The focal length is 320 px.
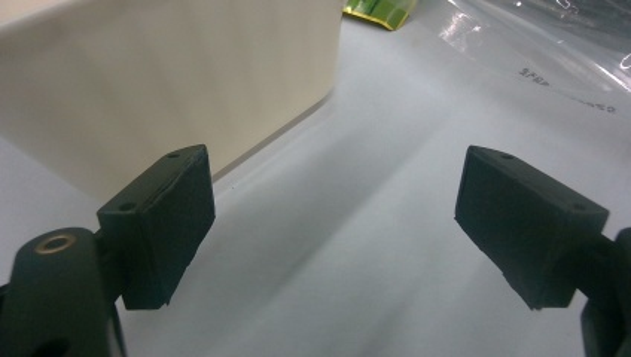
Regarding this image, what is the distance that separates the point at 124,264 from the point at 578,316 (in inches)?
5.56

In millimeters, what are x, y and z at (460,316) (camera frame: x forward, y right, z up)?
(112, 51, -48)

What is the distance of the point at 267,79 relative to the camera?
0.421 feet

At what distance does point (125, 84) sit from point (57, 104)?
0.02m

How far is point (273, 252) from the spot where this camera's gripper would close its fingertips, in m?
0.05

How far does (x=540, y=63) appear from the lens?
191 millimetres

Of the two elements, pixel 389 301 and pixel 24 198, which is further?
pixel 24 198

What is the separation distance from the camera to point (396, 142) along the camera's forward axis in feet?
0.53

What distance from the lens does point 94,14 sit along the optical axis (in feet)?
0.23

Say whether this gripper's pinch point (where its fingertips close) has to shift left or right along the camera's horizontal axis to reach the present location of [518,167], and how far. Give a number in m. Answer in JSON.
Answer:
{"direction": "right", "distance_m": 0.048}

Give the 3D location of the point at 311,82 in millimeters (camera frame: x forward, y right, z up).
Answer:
(152, -2, 45)

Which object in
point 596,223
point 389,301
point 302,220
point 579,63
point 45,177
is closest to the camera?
point 596,223

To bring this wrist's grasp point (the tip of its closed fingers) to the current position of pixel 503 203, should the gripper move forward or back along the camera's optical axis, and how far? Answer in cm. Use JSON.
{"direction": "back", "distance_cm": 2.6}

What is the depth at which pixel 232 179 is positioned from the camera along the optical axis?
0.15 meters

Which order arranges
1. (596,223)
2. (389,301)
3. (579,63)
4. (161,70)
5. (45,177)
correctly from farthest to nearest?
1. (579,63)
2. (45,177)
3. (389,301)
4. (161,70)
5. (596,223)

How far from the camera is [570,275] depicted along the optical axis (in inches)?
2.73

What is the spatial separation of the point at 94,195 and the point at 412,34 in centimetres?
20.2

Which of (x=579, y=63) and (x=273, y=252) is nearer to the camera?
(x=273, y=252)

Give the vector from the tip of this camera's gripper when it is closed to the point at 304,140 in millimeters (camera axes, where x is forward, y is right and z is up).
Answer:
(56, -10, 15)

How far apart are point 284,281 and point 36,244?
77mm

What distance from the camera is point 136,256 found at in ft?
0.22

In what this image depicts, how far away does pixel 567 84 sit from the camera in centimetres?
17.9

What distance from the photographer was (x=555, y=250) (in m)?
0.07

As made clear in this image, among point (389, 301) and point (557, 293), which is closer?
point (557, 293)

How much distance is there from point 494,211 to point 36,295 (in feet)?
0.33

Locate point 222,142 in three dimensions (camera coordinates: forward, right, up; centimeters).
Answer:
(13.3, -3.8, 1.5)

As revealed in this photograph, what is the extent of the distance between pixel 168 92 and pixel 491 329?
13.1cm
